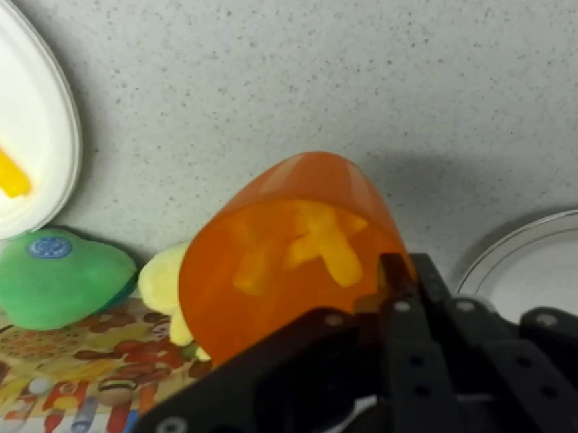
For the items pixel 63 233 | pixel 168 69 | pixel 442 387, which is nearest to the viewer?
pixel 442 387

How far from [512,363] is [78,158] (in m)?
0.259

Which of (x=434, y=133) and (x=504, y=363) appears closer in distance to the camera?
(x=504, y=363)

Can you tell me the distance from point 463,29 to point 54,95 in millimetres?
216

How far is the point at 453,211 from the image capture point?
0.305 meters

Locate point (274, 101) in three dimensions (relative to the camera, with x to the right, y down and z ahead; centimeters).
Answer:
(-0.8, -6.5, 27.8)

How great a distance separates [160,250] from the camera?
1.102 ft

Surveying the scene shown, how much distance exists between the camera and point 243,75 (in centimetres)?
27.1

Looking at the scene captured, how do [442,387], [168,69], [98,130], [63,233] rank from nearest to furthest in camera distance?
[442,387] < [168,69] < [98,130] < [63,233]

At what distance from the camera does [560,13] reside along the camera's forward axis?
0.244m

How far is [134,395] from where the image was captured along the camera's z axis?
0.280 m

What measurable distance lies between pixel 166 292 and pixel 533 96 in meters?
0.237

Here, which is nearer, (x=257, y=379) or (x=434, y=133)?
(x=257, y=379)

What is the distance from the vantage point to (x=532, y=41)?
0.825 feet

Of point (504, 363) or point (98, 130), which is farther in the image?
point (98, 130)

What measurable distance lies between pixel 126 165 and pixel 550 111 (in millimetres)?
249

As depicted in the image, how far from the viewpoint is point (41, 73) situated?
0.852ft

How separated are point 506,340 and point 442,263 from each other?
229 millimetres

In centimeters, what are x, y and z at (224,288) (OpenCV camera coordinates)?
(-2.4, 2.7, 18.4)

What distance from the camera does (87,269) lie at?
0.305 m

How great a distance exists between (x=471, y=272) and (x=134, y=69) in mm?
234

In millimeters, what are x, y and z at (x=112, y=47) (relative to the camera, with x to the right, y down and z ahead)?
(-94, -90, 269)

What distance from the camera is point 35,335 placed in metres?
0.319
